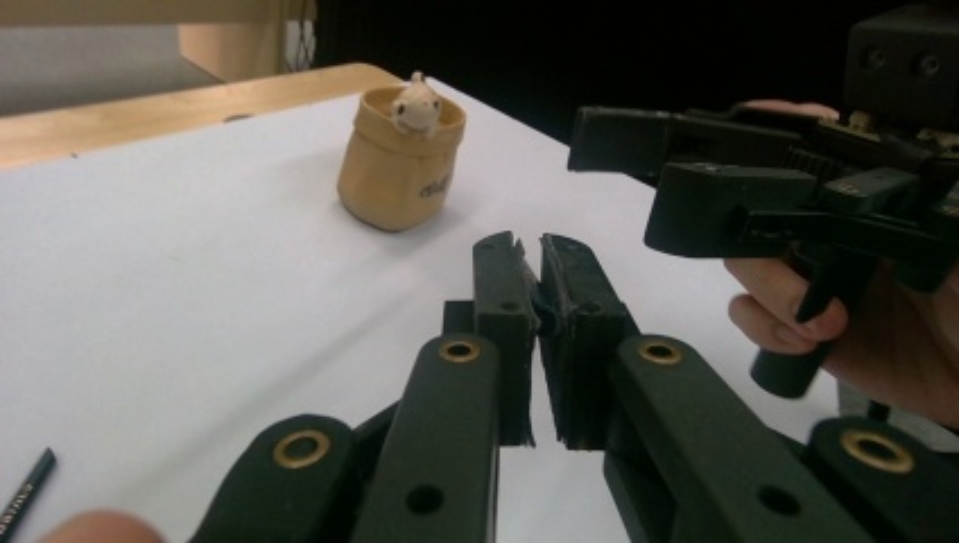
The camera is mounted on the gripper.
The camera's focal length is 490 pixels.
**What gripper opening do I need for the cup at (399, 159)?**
about 7.1 centimeters

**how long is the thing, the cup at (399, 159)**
about 10.4 centimeters

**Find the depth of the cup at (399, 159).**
about 31.4 centimeters

